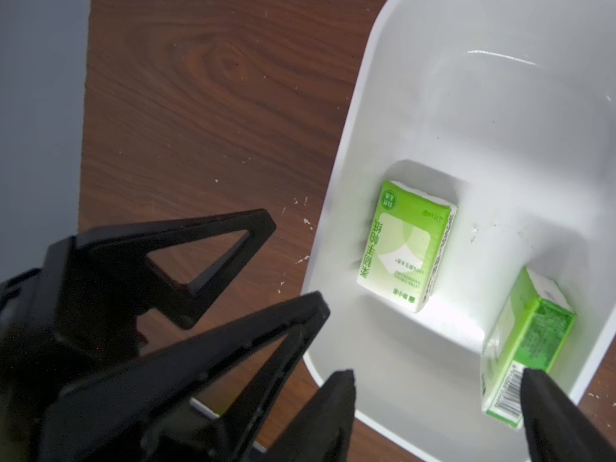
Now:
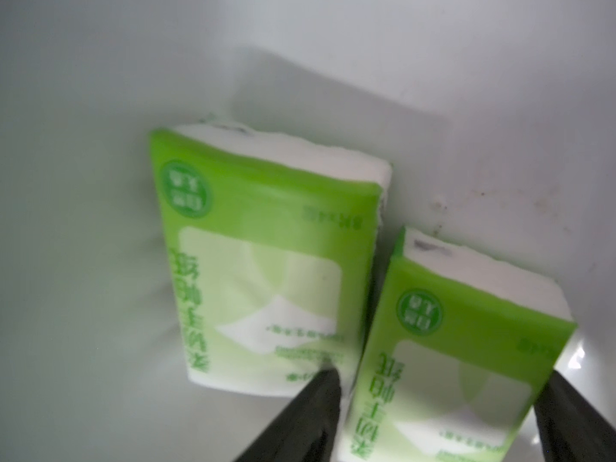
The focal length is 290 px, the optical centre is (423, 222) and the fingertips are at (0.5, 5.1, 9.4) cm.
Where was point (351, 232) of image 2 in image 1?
[437, 222]
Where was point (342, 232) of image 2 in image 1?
[434, 221]
